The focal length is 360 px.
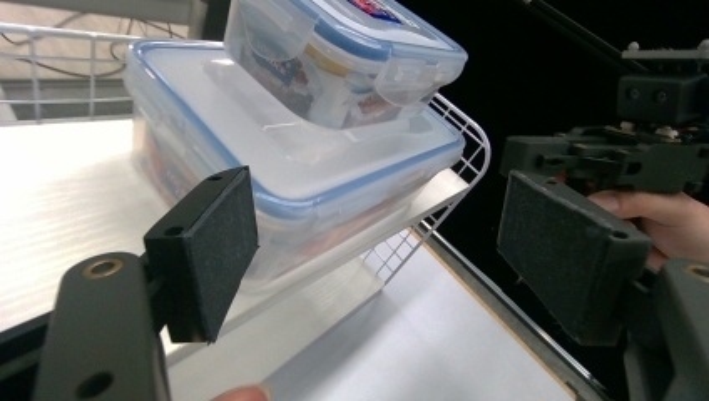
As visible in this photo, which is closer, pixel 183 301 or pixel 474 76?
pixel 183 301

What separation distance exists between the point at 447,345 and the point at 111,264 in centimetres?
48.4

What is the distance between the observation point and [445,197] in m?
0.337

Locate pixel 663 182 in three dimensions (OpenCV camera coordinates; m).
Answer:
(0.190, -0.011, 0.222)

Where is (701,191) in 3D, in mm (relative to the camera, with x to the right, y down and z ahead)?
(236, -7, 245)

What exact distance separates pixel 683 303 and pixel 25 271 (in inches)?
7.95

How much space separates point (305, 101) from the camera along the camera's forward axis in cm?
15.7

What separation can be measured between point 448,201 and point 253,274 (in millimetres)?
226

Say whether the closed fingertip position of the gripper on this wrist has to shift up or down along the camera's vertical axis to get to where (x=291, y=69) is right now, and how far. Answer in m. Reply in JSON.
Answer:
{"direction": "up", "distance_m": 0.051}

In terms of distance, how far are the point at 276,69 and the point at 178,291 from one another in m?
0.115

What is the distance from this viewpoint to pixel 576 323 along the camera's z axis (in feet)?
0.266

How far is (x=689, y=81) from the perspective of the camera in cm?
22.5

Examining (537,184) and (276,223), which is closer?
(537,184)

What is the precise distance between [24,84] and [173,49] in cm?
164.0

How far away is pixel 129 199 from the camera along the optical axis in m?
0.184

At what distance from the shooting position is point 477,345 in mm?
511

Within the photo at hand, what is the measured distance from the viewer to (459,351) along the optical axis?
48.6 cm

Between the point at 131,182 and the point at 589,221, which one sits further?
the point at 131,182

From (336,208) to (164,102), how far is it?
0.084m

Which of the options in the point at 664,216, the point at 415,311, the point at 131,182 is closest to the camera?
the point at 131,182

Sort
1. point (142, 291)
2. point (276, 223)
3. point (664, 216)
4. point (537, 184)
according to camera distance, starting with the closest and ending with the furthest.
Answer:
point (142, 291)
point (537, 184)
point (276, 223)
point (664, 216)

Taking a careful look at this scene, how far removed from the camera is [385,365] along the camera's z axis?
421mm

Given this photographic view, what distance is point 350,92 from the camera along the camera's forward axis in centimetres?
15.2

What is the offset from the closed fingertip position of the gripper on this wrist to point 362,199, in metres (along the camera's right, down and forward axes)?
(-0.001, 0.004, 0.061)

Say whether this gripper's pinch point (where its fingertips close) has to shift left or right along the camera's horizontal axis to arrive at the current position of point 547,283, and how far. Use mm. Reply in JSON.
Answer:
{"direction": "right", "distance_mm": 43}

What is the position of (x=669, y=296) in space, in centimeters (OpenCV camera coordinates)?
(5.5, 1.7, 6.3)

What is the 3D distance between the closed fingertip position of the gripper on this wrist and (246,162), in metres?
0.058
